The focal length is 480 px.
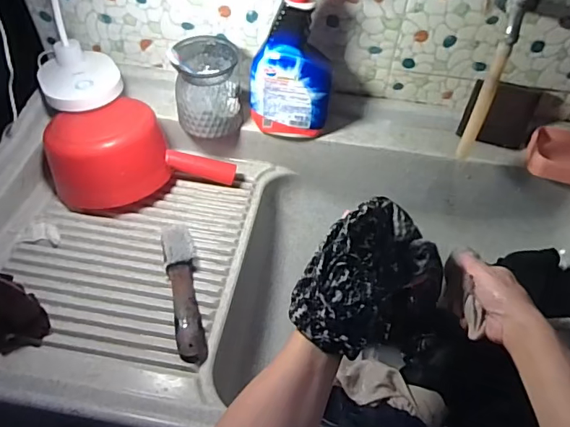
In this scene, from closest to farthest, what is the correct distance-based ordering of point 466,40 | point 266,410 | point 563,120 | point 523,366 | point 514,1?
point 266,410, point 523,366, point 514,1, point 466,40, point 563,120

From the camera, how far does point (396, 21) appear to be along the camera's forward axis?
0.70 m

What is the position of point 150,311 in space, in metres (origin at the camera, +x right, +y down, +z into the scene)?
(-0.173, 0.126, 0.612)

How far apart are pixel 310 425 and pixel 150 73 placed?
63.9cm

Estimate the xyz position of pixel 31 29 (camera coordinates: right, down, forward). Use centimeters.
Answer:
(-42.8, -31.0, 80.2)

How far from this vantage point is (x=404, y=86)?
30.73 inches

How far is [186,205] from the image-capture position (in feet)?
2.47

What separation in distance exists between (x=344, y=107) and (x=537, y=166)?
31.5 centimetres

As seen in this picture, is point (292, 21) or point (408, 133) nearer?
point (292, 21)

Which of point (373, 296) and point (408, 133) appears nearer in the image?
point (373, 296)

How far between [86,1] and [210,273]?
18.85 inches

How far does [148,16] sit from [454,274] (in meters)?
0.60

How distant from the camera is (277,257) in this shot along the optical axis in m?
0.84

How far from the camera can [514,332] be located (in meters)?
0.51

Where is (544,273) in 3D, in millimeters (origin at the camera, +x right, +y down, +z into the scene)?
(408, 95, 748)

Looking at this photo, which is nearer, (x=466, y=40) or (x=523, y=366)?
(x=523, y=366)

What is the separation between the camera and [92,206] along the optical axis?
0.70 m

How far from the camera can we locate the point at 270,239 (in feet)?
2.66

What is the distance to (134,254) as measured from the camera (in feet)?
2.22

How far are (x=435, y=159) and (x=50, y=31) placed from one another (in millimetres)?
682

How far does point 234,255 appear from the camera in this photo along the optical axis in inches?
26.97

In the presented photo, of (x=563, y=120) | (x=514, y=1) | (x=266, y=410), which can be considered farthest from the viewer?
(x=563, y=120)

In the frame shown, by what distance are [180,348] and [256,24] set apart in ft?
1.62
